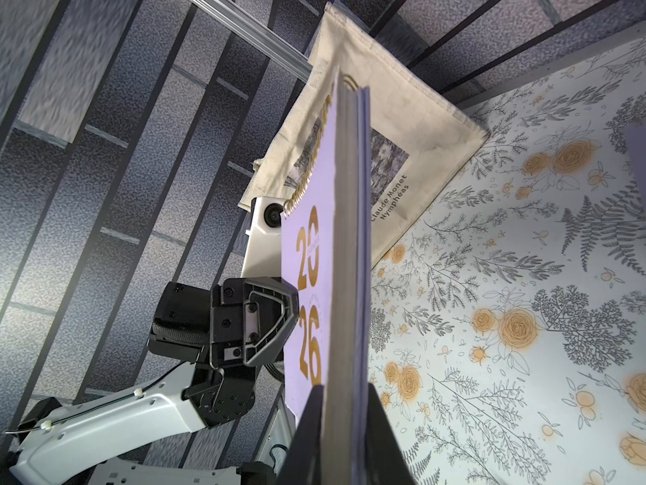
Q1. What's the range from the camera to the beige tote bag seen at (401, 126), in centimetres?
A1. About 44.8 centimetres from the camera.

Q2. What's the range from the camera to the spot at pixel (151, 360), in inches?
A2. Roughly 25.8 inches.

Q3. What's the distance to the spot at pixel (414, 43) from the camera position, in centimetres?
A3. 48.9 centimetres.

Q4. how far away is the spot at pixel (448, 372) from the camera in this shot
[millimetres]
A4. About 335 millimetres from the camera.

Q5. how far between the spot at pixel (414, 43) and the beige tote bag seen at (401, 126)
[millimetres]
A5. Somewhere around 168 millimetres.

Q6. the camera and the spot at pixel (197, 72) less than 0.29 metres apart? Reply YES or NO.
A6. NO

